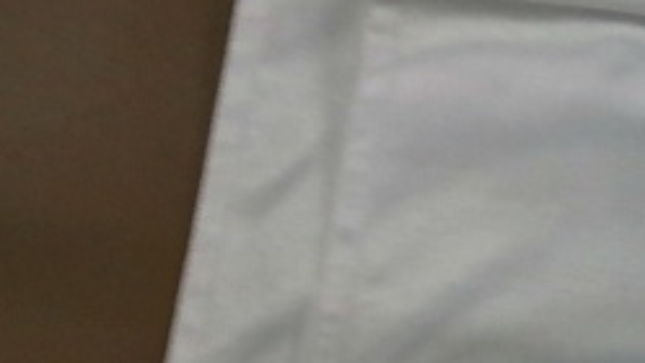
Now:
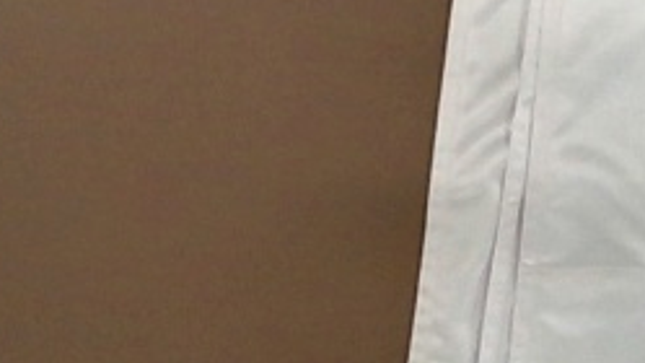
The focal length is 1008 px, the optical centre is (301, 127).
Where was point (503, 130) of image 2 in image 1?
out of view
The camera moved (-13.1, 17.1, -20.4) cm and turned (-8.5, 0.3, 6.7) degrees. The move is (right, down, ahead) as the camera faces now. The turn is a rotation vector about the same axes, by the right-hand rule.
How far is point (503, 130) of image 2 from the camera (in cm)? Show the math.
In image 1: out of view, so can't triangulate
Depth by eye ≈ 57.0 cm
